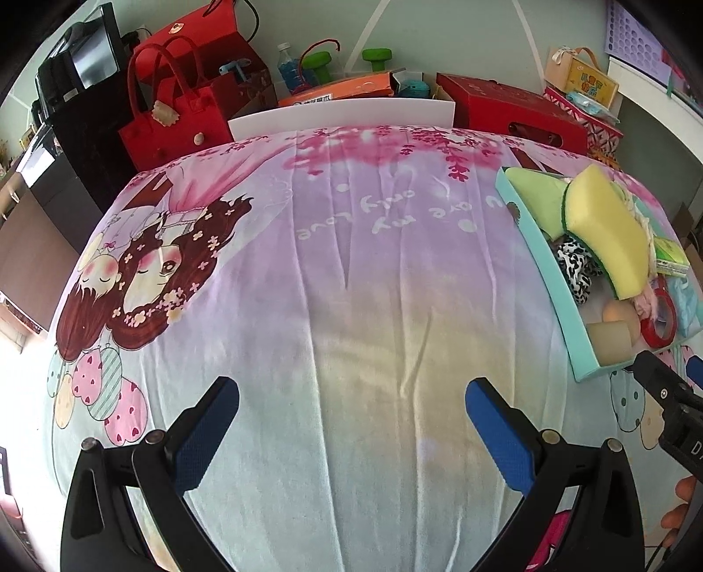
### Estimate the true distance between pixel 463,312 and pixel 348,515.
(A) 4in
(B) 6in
B

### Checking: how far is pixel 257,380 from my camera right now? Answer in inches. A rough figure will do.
7in

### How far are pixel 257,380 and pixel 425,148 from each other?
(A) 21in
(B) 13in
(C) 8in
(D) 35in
B

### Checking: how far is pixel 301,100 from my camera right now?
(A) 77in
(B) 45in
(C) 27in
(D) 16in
D

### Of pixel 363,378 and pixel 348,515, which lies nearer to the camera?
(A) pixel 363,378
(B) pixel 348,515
B

